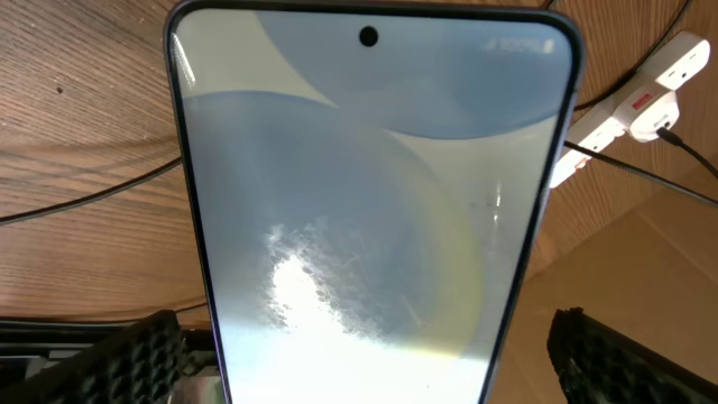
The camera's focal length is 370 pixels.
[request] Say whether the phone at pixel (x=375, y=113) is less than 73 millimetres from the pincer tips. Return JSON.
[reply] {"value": true}
